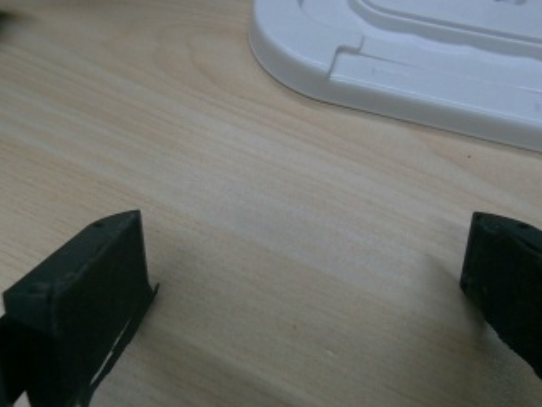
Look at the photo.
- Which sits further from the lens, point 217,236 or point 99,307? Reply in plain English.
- It's point 217,236.
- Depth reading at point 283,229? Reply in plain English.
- Looks like 108 millimetres.
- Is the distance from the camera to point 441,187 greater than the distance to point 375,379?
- Yes
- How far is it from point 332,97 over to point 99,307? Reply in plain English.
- Around 100 millimetres.
